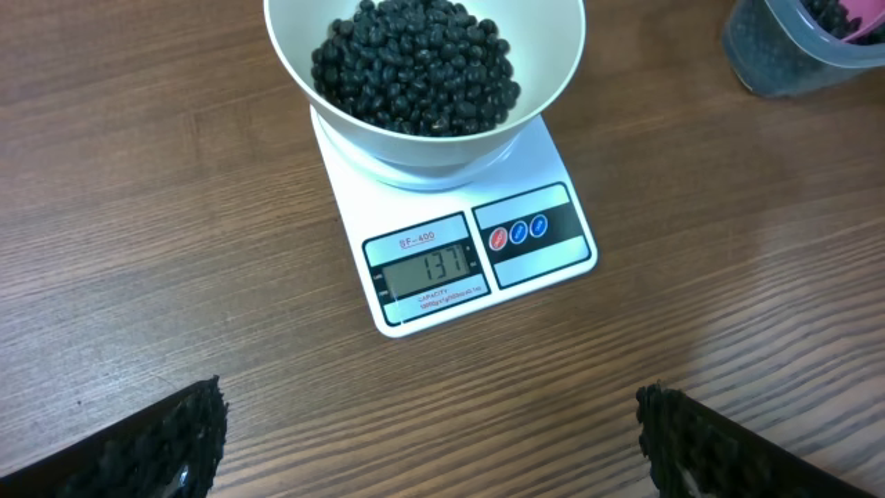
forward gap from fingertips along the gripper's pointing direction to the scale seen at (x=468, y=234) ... 19.0 centimeters.
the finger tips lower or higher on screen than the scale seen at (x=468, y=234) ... Lower.
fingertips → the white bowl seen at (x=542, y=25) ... 25.6 centimeters.
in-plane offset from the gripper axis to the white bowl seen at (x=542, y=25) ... 6.1 centimeters to the right, 7.5 centimeters up.
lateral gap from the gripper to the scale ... 1.6 centimeters to the right.
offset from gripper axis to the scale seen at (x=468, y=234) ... 1.6 centimeters to the right, 4.5 centimeters down.
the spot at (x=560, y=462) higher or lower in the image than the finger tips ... Lower.
